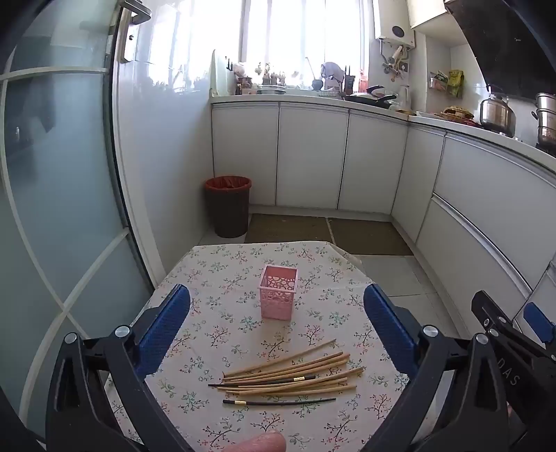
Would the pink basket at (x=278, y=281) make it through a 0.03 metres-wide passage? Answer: no
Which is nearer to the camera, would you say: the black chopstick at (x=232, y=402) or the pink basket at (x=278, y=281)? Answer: the black chopstick
